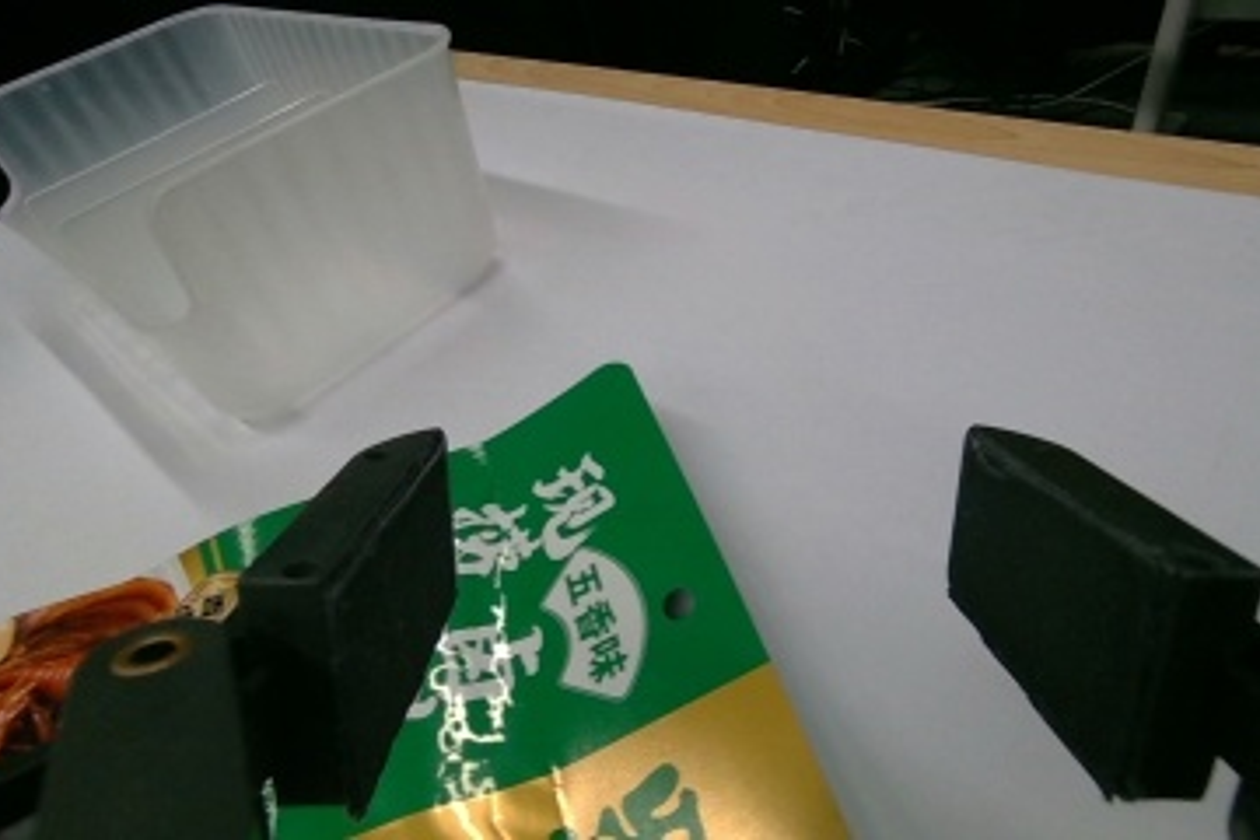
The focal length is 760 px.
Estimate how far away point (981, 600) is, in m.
0.09
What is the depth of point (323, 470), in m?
0.26
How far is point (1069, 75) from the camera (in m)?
1.69
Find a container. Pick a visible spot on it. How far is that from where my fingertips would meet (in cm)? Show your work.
Where the fingertips would meet: at (696, 463), depth ≈ 11.2 cm
Container: at (236, 159), depth ≈ 22.2 cm
Forward = object depth - fingertip depth = 22.2 - 11.2 = 11.0 cm
Right of the fingertips ≈ -12.6 cm
Down from the fingertips ≈ -8.3 cm
Total distance = √(forward² + right² + down²) = √(11.0² + (-12.6)² + (-8.3)²) = 18.7 cm
